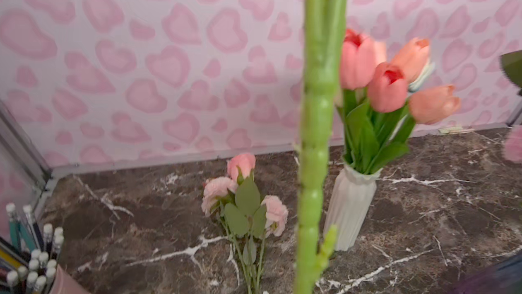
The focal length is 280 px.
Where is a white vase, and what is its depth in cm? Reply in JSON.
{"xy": [354, 186], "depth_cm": 38.2}
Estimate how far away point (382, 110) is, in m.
0.262
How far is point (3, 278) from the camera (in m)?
0.288
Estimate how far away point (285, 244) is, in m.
0.491
